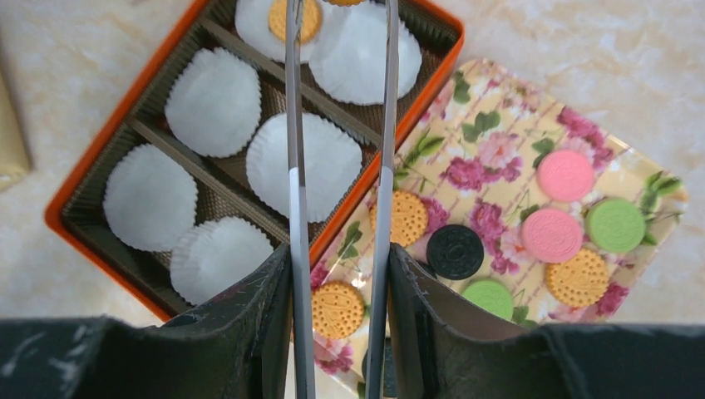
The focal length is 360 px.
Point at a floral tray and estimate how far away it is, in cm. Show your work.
Pixel: (495, 124)
Opposite edges: (477, 277), (583, 118)
Apparent size = sqrt((583 - 477)^2 + (277 - 118)^2) = 191 px
Physical size: about 15.9 cm
Distance from the camera = focal length * physical size / apparent size = 360 * 15.9 / 191 = 30.0 cm
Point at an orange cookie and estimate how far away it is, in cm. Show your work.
Pixel: (576, 278)
Opposite edges: (551, 292), (605, 267)
Apparent size = sqrt((605 - 551)^2 + (292 - 267)^2) = 60 px
Physical size: about 4.7 cm
Distance from the camera = focal length * physical size / apparent size = 360 * 4.7 / 60 = 28.2 cm
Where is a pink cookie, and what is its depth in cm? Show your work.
Pixel: (551, 232)
Opposite edges: (552, 209), (552, 262)
Apparent size = 262 - 209 = 53 px
Physical size: about 4.3 cm
Distance from the camera = focal length * physical size / apparent size = 360 * 4.3 / 53 = 29.2 cm
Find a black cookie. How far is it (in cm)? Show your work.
Pixel: (454, 249)
Opposite edges: (426, 252), (483, 252)
Apparent size = 483 - 426 = 57 px
Physical size: about 4.5 cm
Distance from the camera = focal length * physical size / apparent size = 360 * 4.5 / 57 = 28.4 cm
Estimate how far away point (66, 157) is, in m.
0.35
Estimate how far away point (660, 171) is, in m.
0.29
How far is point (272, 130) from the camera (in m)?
0.32
